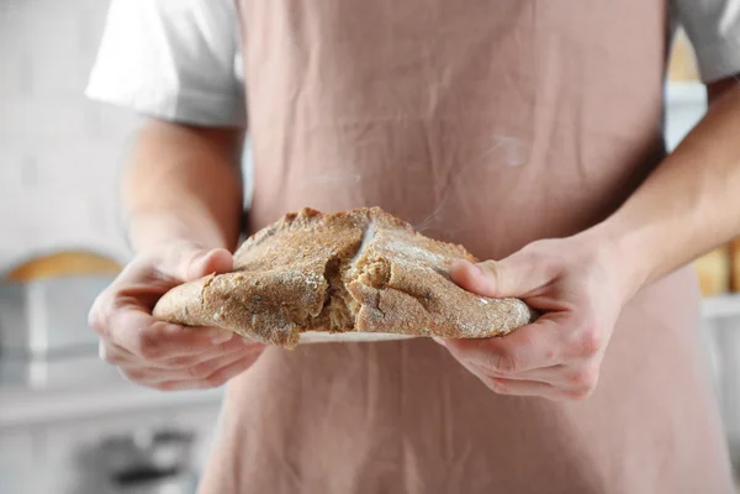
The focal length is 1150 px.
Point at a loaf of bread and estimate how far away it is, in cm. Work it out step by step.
Position in the image: (339, 285)
Edge pixels: (173, 289), (535, 315)
Span in the image = sqrt((535 - 173)**2 + (315 - 289)**2) = 363 px
Physical span ~ 23.0 cm
Distance from the camera = focal length * physical span / span in the image = 1150 * 23.0 / 363 = 72.9 cm
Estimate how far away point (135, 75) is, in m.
1.038
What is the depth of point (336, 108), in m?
0.904
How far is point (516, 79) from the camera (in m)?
0.879
